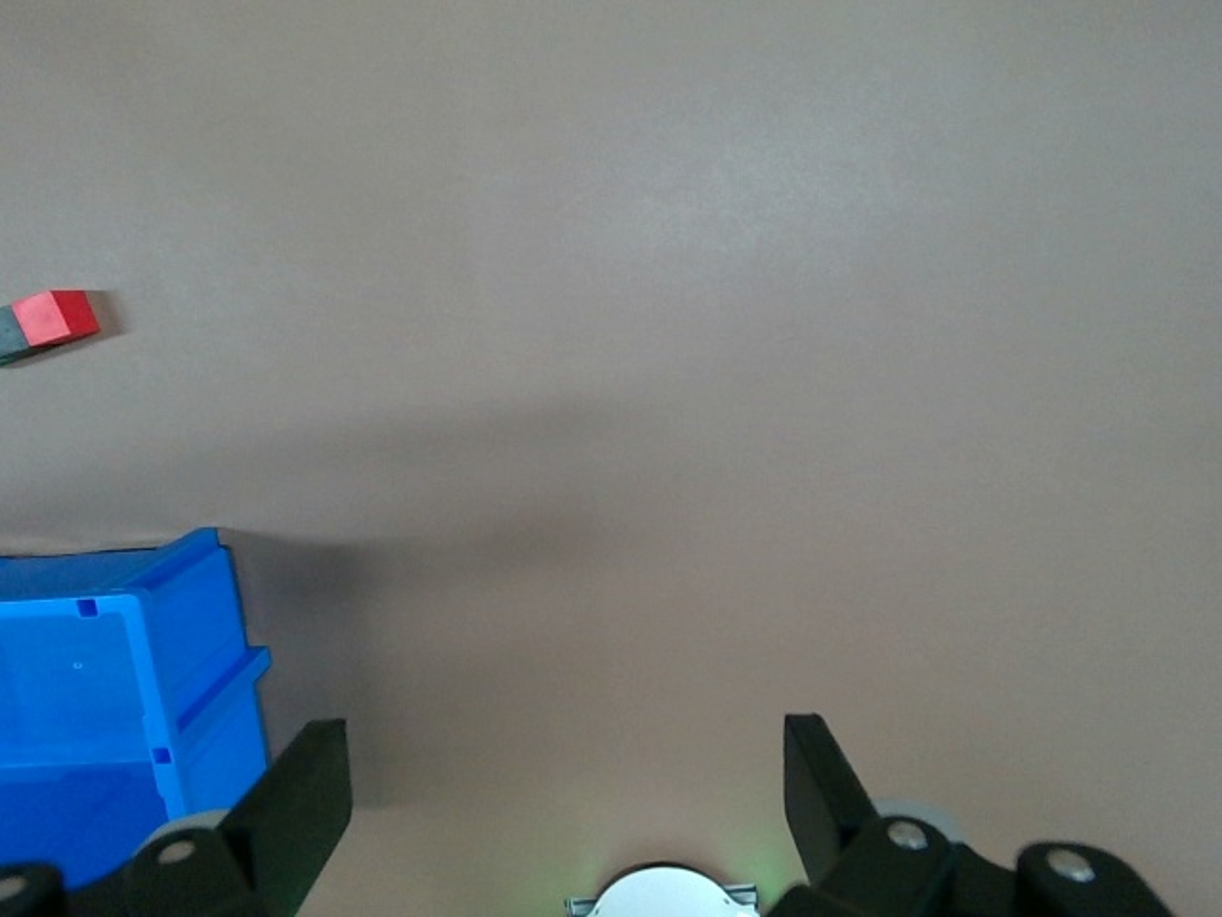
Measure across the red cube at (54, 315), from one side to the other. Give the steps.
Physical size ≈ 3.9 cm
Edges: (46, 291), (63, 342)
Size in the image = sqrt((63 - 46)^2 + (342 - 291)^2) = 54 px
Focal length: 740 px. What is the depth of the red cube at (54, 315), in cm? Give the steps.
Depth = focal length * physical size / size in the image = 740 * 3.9 / 54 = 53.4 cm
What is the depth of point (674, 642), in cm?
65.6
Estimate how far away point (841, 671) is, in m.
0.657
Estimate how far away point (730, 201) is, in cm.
56.8
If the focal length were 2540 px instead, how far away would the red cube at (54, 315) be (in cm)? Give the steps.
Depth = focal length * physical size / size in the image = 2540 * 3.9 / 54 = 183.4 cm
